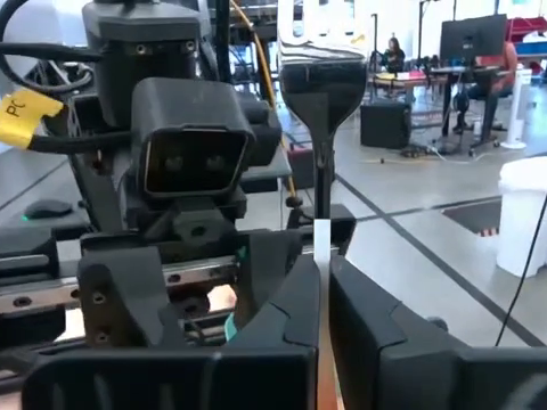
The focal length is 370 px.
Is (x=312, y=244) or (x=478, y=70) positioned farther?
(x=478, y=70)

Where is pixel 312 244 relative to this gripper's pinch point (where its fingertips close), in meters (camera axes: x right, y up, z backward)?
(0.006, -0.003, -0.101)

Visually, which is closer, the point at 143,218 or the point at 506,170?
the point at 143,218

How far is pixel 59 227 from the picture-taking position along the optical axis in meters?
0.957

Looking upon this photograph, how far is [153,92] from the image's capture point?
0.161m

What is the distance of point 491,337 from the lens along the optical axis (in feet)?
5.253

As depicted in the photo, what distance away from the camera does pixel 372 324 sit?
67mm

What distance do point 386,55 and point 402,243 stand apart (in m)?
3.524

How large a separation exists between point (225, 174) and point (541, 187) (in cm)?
204.3

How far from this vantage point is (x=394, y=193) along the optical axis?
3.244 m

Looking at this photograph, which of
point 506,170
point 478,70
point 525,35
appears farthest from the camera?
point 525,35

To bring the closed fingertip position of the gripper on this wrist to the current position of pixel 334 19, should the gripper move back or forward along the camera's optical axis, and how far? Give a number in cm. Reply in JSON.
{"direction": "back", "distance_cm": 1.8}

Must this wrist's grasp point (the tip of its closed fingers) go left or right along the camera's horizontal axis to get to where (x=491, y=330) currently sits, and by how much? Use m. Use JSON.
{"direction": "right", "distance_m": 0.988}

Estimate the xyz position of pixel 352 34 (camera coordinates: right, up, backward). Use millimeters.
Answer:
(19, 41, -89)

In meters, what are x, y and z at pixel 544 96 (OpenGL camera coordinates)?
(3.696, 1.487, -4.834)

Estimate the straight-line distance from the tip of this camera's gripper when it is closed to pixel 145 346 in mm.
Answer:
82

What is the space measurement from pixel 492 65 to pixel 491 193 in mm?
1679

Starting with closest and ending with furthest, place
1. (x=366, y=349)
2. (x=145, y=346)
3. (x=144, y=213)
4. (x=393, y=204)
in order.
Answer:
(x=366, y=349)
(x=145, y=346)
(x=144, y=213)
(x=393, y=204)

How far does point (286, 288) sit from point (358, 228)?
8.902 ft

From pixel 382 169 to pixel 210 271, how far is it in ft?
12.935

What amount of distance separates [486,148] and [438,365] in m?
4.825

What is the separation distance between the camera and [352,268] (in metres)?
0.095

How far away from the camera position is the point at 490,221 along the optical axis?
2589 millimetres

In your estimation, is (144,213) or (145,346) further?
(144,213)

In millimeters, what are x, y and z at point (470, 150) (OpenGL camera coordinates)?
(2209, 608, -4035)

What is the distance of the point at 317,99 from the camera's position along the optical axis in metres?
0.091

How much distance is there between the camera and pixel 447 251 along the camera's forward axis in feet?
7.498
